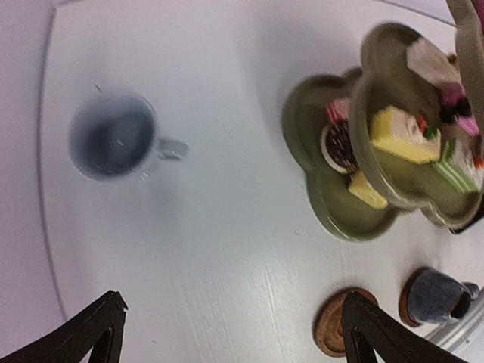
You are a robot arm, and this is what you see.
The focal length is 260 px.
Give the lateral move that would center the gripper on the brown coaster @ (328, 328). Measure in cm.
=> right: 12.9 cm
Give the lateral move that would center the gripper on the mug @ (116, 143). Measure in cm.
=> left: 12.6 cm
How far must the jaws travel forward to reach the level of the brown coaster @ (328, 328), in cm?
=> 11.9 cm
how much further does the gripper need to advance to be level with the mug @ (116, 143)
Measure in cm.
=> 18.4 cm
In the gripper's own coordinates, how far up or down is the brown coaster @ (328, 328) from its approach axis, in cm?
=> down: 22.8 cm
